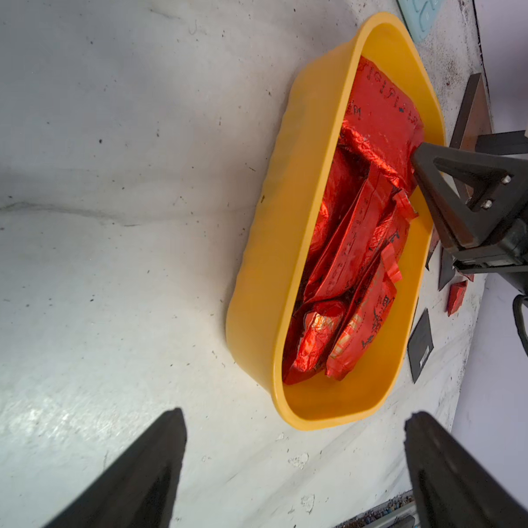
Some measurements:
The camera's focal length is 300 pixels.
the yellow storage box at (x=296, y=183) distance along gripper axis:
0.108 m
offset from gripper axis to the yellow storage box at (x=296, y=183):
left 0.002 m, up 0.048 m
